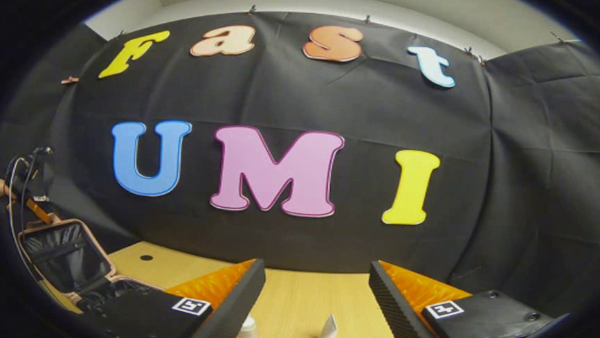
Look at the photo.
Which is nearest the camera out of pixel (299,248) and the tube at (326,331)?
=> The tube at (326,331)
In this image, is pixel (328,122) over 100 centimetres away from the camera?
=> No
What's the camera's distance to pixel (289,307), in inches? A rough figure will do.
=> 18 inches
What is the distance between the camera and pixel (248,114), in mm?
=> 563 millimetres
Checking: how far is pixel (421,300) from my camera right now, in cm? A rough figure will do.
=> 7 centimetres
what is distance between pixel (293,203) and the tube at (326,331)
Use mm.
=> 392 millimetres
